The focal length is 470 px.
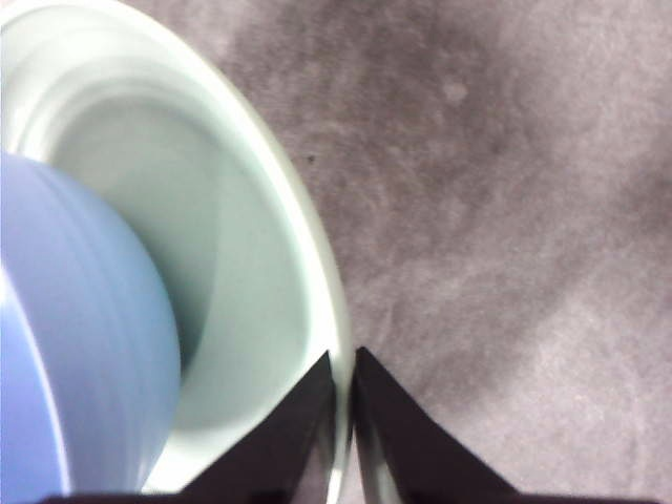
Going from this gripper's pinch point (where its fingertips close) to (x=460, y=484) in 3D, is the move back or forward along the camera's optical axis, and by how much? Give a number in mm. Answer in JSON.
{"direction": "back", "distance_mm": 56}

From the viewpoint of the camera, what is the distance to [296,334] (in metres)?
0.136

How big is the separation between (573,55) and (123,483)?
18.1 centimetres

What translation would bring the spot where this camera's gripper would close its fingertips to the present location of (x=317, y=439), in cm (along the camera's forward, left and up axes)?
(-3.7, 0.6, -0.5)

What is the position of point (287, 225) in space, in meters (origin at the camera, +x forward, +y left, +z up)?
(0.133, 0.016, 0.007)

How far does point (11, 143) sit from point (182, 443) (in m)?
0.124

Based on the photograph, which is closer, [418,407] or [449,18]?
[418,407]

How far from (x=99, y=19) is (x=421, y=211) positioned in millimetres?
121

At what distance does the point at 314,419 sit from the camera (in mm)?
86

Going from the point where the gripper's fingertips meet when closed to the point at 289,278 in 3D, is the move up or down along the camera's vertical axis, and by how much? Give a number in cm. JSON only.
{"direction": "up", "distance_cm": 2.2}

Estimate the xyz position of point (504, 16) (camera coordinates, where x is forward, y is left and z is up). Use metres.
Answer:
(0.164, -0.055, 0.081)

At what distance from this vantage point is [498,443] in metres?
0.172

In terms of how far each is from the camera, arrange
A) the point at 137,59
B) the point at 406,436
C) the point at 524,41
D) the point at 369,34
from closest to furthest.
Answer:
the point at 406,436 → the point at 137,59 → the point at 524,41 → the point at 369,34

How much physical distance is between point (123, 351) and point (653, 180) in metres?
0.158

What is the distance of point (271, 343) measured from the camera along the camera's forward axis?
14.2 centimetres

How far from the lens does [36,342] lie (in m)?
0.100

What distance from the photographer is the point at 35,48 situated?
5.87 inches

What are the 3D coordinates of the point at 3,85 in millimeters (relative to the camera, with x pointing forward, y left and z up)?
(160, 116, 56)

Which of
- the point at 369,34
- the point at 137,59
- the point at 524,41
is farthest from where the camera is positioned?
the point at 369,34

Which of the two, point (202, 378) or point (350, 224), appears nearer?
point (202, 378)

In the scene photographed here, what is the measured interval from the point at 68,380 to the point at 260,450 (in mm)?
56

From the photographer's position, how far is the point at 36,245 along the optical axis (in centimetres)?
11.1

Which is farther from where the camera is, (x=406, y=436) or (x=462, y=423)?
(x=462, y=423)

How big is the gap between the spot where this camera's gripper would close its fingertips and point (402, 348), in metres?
0.069

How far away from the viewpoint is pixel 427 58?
17.9cm

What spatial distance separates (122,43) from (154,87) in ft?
0.048

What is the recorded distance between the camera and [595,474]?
0.156 metres
